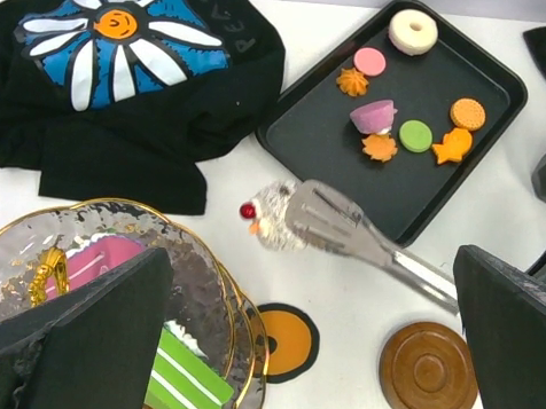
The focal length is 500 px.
(1) So how far away from us is point (380, 4) in this picture?
Solution: around 70.5 cm
(2) What's the range from the camera to the green cake slice located at (185, 377)?
Solution: around 26.0 cm
(3) Which of the pink slice located at (100, 254) or point (82, 109) is the shorter distance from the camera?
Solution: the pink slice located at (100, 254)
(4) How much distance separates the camera from point (429, 171)?
Solution: around 61.9 cm
